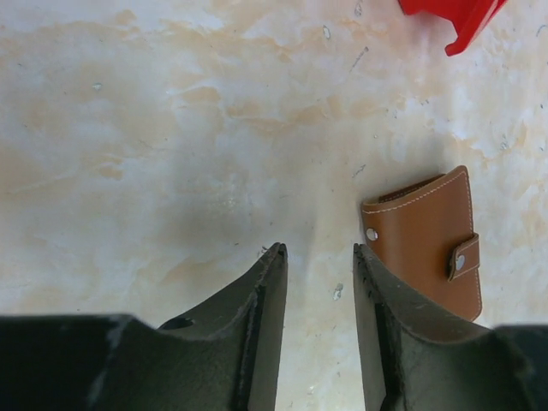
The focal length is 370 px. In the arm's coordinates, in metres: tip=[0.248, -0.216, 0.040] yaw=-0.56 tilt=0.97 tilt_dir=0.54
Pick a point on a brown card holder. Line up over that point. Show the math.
Brown card holder: pixel (423, 239)
Spot straight below the gripper: (284, 244)
Error right in the image ≈ 0.076 m
Error up in the image ≈ -0.001 m
Image right, in the arm's axes = (cos(yaw), sin(yaw)) = (cos(-0.56), sin(-0.56)) = (0.847, -0.531)
Image up, in the arm's axes = (-sin(yaw), cos(yaw)) = (0.531, 0.847)
Move = error right × image right + error up × image up = 0.076 × (0.847, -0.531) + (-0.001) × (0.531, 0.847) = (0.064, -0.041) m
New position = tip + move = (0.248, -0.216) + (0.064, -0.041) = (0.312, -0.257) m
Length of the move = √(0.064² + (-0.041)²) = 0.076 m
Already lined up (within 0.02 m)? 0.076 ≥ 0.02, so no
